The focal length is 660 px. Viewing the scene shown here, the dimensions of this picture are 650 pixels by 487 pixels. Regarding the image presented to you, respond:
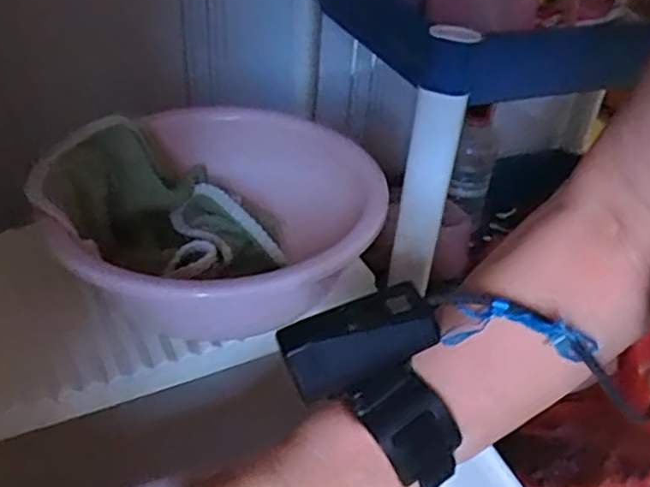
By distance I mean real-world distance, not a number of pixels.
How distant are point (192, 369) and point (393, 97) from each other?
0.495 m

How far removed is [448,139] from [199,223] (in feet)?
0.642

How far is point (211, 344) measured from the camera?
16.73 inches

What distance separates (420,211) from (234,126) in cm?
16.3

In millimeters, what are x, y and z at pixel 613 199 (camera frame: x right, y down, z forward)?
(138, -21, 314)

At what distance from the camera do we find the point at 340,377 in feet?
0.962

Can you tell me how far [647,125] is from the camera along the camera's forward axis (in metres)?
0.286

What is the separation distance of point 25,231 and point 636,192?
0.439 m

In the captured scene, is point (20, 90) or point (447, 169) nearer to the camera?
point (447, 169)

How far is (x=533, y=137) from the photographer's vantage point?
0.921m

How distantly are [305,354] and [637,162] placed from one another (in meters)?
0.172

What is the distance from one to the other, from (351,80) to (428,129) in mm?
315

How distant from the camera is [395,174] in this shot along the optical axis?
855mm

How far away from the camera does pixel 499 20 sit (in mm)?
508

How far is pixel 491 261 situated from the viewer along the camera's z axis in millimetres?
336

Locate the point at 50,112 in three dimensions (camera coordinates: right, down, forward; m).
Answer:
(-0.351, -0.168, 0.859)

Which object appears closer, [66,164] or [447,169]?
[66,164]

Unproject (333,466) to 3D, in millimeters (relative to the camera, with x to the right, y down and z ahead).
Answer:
(4, 100, 295)

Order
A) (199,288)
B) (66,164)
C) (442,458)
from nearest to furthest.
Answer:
1. (442,458)
2. (199,288)
3. (66,164)

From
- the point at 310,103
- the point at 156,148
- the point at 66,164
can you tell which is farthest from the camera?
the point at 310,103

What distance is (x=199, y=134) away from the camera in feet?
1.702

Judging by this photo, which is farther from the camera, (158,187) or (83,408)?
(158,187)

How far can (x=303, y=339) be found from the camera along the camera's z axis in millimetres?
290
